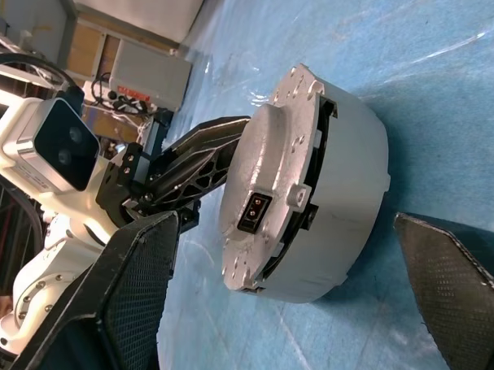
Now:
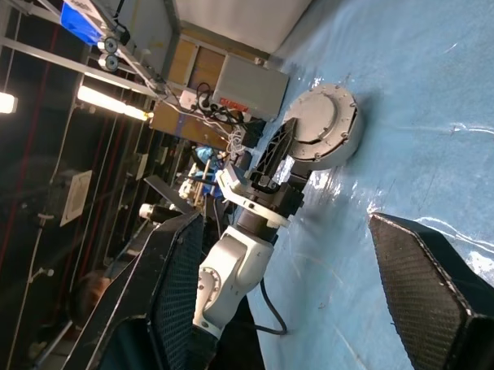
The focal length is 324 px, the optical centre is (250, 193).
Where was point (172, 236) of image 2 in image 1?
on the gripper
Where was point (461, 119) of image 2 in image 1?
hidden
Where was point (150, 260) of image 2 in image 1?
on the gripper
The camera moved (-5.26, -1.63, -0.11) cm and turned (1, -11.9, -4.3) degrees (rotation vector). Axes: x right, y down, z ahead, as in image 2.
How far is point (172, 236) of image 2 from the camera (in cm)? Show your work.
Same point in image 1: it moves with the camera, so can't triangulate
Depth ≈ 8.0 cm
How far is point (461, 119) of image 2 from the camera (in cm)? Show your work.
Same point in image 1: hidden, so can't triangulate
Depth ≈ 20.0 cm
